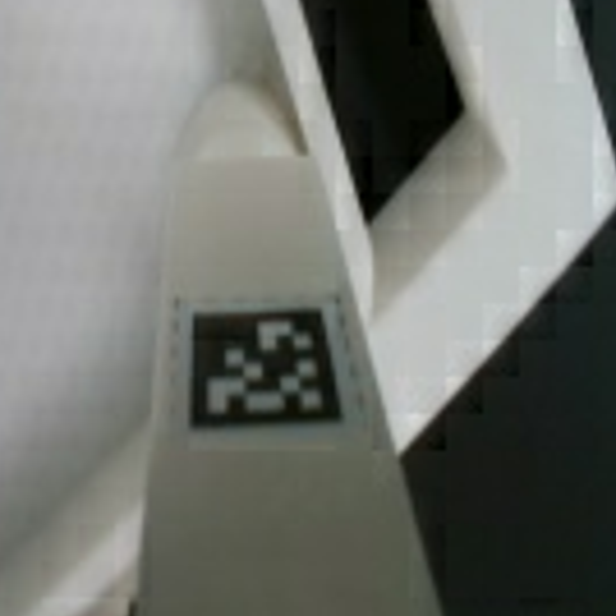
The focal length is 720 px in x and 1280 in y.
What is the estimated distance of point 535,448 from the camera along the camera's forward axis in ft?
0.71

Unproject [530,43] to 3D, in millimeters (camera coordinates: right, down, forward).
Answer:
(47, -32, 161)

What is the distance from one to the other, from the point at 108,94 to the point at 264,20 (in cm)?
4.0

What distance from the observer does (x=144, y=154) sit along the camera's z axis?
0.590 ft

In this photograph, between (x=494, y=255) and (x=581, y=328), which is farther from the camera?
(x=581, y=328)

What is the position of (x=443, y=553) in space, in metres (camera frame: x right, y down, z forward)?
(0.040, 0.041, 0.220)

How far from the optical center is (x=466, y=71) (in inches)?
6.75

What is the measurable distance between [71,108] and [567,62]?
11.5 centimetres

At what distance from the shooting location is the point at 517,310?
17.4 centimetres

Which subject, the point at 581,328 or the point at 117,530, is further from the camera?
the point at 581,328

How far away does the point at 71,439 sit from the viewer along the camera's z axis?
0.635 ft

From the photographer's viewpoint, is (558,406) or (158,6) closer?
(158,6)

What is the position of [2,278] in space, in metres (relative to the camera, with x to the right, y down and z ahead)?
(-0.079, -0.004, 0.182)

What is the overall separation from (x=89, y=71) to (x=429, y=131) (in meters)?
0.09

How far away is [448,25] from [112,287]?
3.58 inches

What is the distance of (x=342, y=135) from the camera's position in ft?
0.61

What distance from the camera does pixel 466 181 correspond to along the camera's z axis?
17.5 centimetres

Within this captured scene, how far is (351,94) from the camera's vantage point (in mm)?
185

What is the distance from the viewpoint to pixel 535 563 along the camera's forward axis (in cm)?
22.5

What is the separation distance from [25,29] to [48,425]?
6.0 centimetres

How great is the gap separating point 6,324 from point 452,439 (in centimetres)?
12.4
